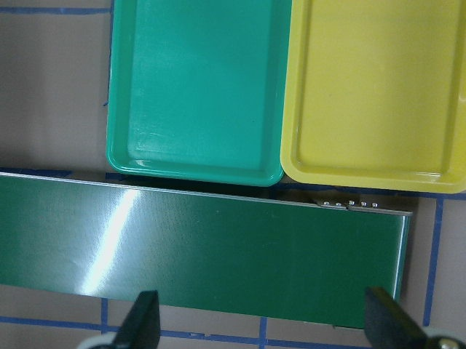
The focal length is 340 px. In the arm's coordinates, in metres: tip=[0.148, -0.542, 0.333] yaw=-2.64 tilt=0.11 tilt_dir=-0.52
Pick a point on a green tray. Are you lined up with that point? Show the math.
Green tray: pixel (198, 70)
Spot straight below the gripper: (257, 217)
Gap right in the picture ≈ -0.079 m
Gap up in the picture ≈ 0.203 m
Picture right, in the arm's axes = (cos(yaw), sin(yaw)) = (cos(-2.64), sin(-2.64)) = (-0.877, -0.481)
Picture up, in the arm's axes = (-sin(yaw), cos(yaw)) = (0.481, -0.877)
Move = gap right × picture right + gap up × picture up = -0.079 × (-0.877, -0.481) + 0.203 × (0.481, -0.877) = (0.167, -0.140) m
New position = tip + move = (0.148, -0.542) + (0.167, -0.140) = (0.315, -0.682) m
Length of the move = √(0.167² + (-0.140)²) = 0.218 m
Lined up (within 0.02 m)? 0.218 ≥ 0.02, so no
